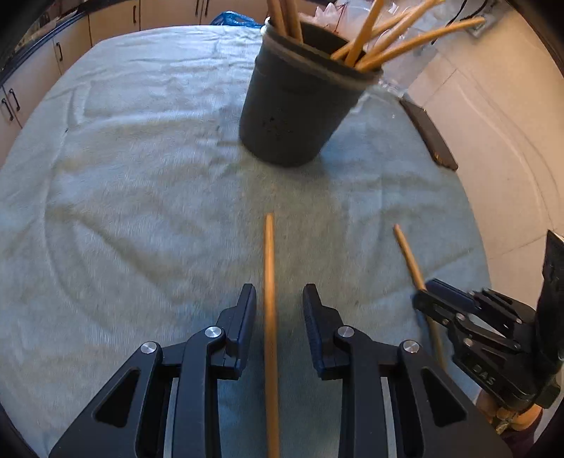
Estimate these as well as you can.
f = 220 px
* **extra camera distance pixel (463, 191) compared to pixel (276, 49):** 0.19m
